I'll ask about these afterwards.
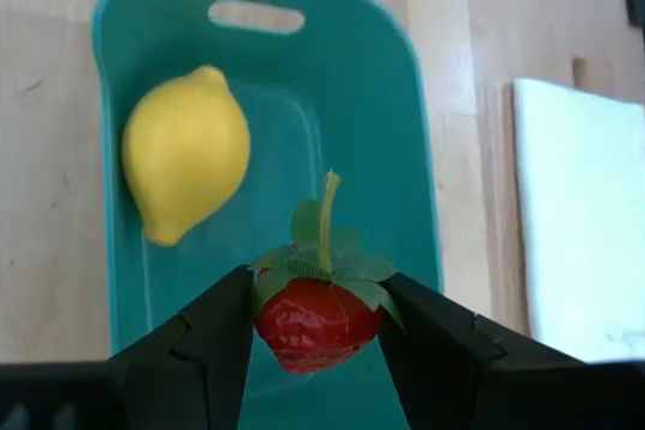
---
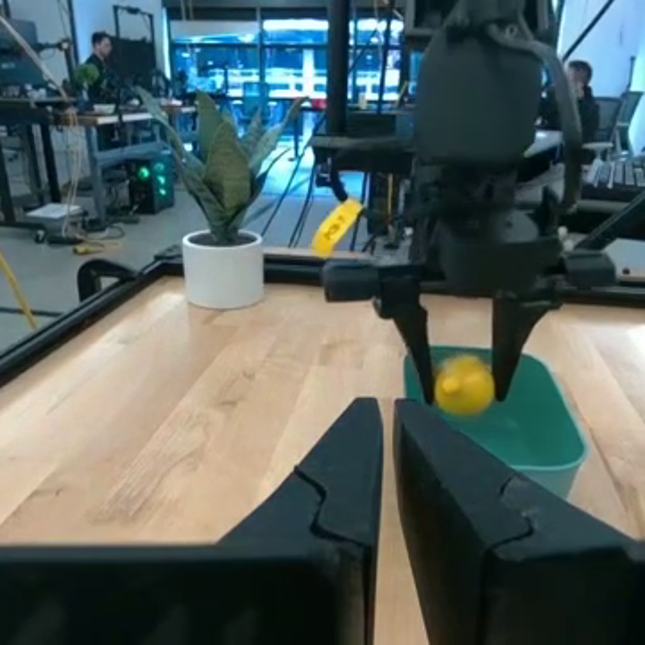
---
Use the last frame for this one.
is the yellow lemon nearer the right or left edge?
right
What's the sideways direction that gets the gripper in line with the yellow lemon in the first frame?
left
